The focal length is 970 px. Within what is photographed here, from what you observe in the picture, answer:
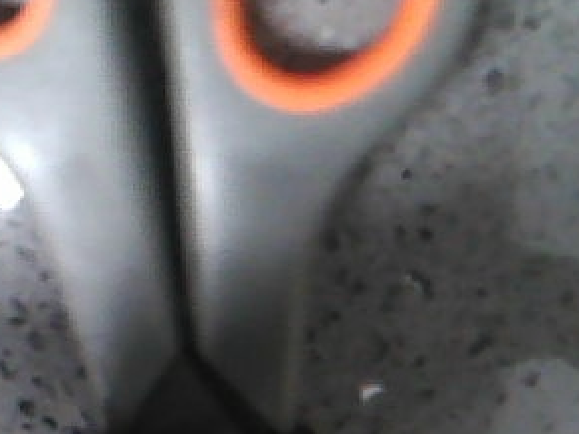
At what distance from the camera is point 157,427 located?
111mm

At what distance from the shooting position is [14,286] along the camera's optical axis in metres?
0.12

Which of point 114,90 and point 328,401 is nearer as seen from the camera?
point 114,90

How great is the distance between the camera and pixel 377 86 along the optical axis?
0.10 meters

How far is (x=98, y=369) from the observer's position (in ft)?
0.36

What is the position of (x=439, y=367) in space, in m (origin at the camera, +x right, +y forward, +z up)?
(0.018, 0.121, -0.019)

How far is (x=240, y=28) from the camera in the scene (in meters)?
0.10

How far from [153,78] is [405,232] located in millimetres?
36

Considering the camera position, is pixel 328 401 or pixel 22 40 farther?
pixel 328 401

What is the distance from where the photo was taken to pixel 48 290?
4.56 inches

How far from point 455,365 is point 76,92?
0.06 meters

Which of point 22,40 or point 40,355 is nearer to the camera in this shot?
point 22,40

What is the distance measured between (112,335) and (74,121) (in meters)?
0.03

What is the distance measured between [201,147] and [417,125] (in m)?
0.03

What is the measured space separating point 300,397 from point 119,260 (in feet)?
0.10

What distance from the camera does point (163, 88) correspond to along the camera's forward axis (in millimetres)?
103

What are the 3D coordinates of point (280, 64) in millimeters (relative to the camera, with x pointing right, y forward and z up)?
(-1, 109, 17)

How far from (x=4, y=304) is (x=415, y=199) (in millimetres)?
51

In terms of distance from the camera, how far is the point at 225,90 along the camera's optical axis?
101 mm

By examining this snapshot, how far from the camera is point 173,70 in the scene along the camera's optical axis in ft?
0.33

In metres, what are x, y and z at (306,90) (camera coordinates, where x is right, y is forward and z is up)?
(0.002, 0.103, 0.013)
